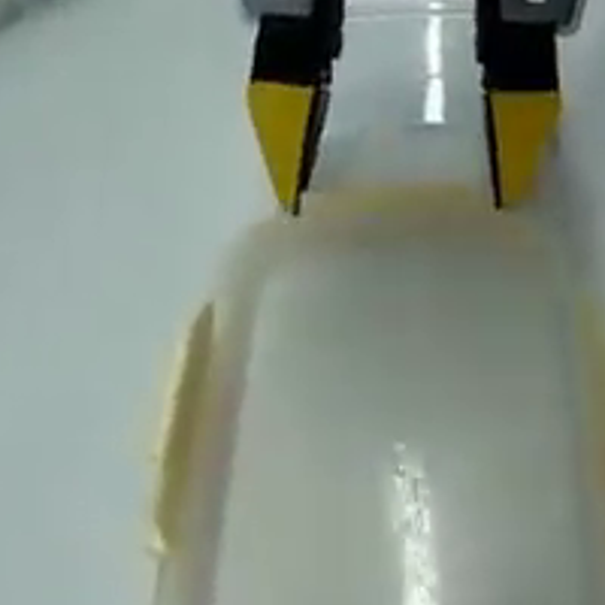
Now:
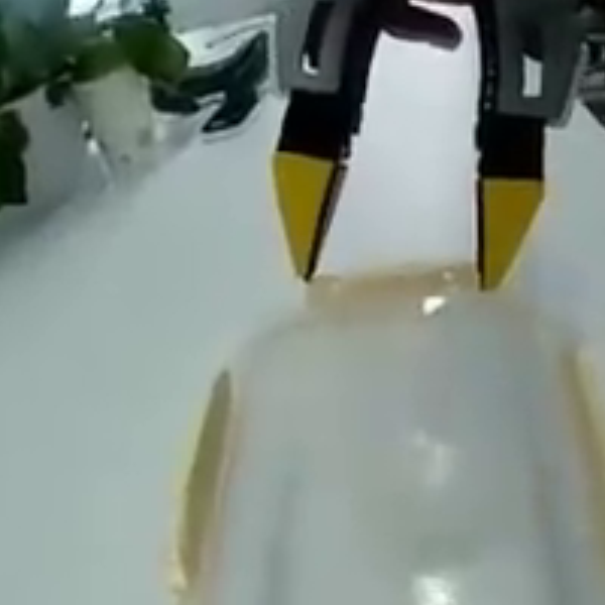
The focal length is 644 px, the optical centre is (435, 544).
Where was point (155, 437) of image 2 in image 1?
[220, 25]
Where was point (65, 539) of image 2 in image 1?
[146, 69]
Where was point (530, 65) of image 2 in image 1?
moved
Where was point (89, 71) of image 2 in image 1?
out of view
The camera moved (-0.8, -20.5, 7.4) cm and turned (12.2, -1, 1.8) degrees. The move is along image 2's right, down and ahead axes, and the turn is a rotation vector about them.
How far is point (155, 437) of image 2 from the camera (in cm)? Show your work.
In image 1: (220, 25)
Lens distortion: too large to triangulate
Depth by eye ≈ 28.2 cm
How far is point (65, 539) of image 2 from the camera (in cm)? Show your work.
In image 1: (146, 69)
Lens distortion: too large to triangulate
Depth by eye ≈ 24.9 cm
